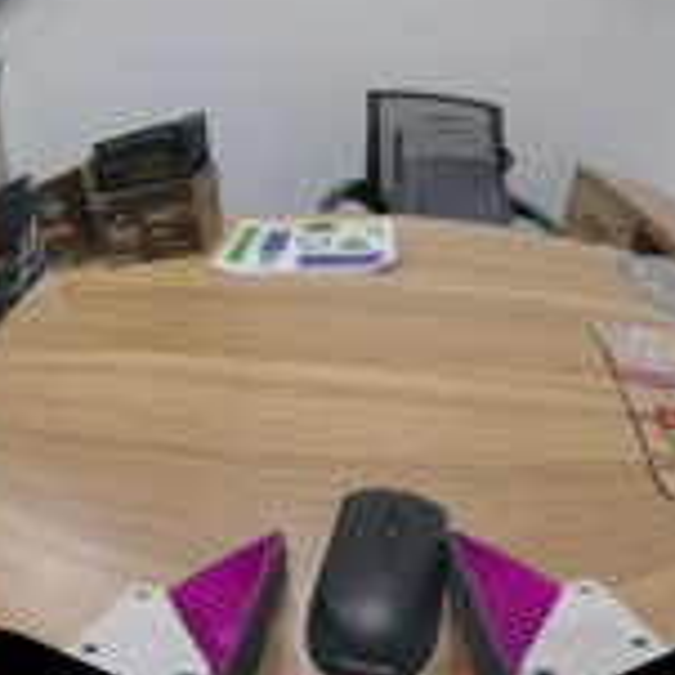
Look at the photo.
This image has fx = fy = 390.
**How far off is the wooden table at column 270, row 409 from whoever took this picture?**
approx. 26.1cm

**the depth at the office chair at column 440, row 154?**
approx. 97.5cm

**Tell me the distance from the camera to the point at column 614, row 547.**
approx. 16.5cm

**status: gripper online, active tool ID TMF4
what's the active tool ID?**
TMF4

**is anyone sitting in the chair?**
no, it's empty

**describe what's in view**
A black mouse sits between the magenta-padded gripper fingers over a wood-grain table, with dark brown boxes, a sheet of stickers or printed labels, a patterned mat and a mesh office chair further back.

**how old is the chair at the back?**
can't tell from a photo

